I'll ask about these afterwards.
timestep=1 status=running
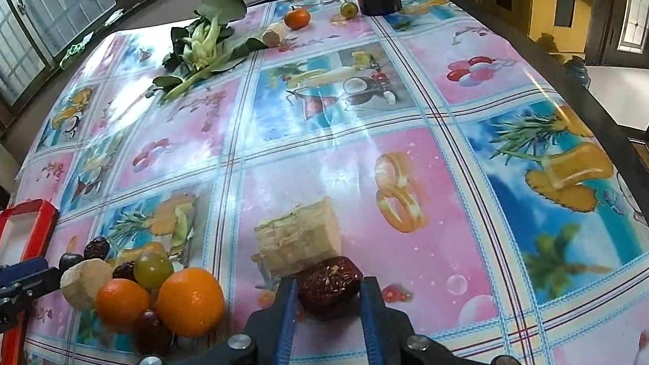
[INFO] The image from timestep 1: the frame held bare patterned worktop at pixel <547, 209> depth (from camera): 5.0 in
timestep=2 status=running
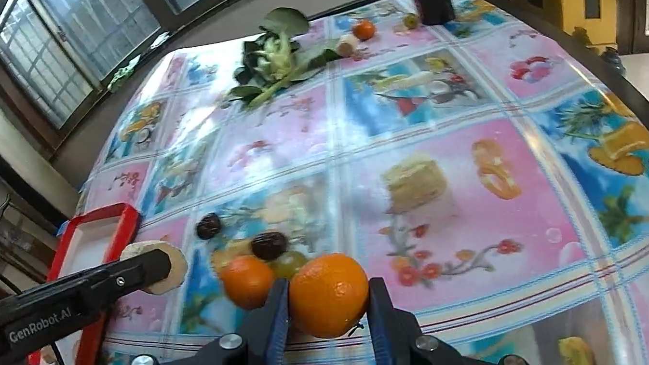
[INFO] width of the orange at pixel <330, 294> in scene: 1.2 in
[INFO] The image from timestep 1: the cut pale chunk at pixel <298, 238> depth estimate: 5.0 in
